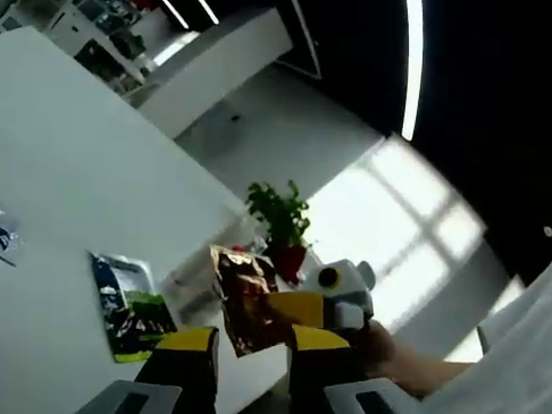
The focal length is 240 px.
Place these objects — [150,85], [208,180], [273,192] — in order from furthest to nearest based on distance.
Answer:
[150,85]
[208,180]
[273,192]

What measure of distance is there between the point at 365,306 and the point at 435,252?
2634mm

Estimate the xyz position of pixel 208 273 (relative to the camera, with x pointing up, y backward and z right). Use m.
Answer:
(-0.110, -0.374, -0.110)

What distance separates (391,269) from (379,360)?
8.052ft

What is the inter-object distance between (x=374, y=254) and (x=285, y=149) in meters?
1.717

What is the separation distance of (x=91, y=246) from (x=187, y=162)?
0.972m

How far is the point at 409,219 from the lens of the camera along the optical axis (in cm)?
243.8

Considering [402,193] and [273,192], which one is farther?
[402,193]

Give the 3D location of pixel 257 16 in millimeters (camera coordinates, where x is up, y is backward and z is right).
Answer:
(2381, -2299, -156)

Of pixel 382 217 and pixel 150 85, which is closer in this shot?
pixel 150 85

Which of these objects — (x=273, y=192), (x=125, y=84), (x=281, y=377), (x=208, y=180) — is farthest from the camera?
(x=125, y=84)

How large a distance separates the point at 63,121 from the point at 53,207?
267 mm

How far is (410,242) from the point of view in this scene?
2.350m

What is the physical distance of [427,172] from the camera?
8.317 feet

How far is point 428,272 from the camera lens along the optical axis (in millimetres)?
2168

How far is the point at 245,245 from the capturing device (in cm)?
39.2

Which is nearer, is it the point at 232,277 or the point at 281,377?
the point at 232,277

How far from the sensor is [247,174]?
10.282 feet

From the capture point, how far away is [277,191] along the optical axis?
9.637ft

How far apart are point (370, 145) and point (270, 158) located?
131.6 cm

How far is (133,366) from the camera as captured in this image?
186 mm

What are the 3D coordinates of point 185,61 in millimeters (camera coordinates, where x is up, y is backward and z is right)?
(1763, -2356, -1027)

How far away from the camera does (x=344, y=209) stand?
2704 mm
